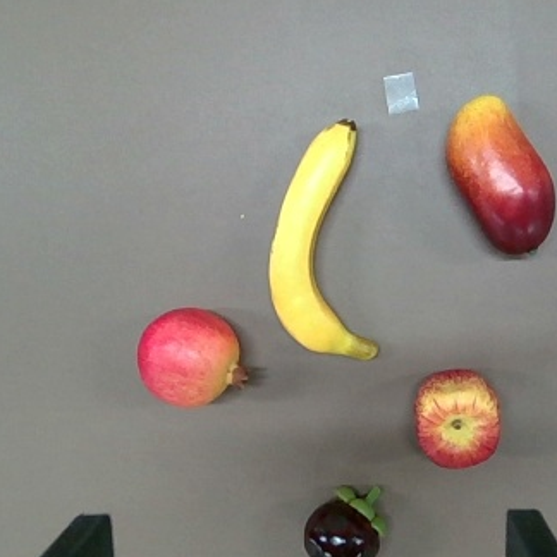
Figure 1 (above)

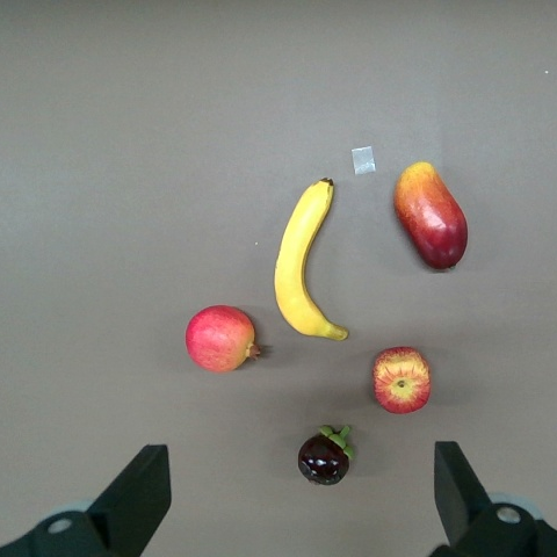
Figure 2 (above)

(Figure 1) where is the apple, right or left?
Right

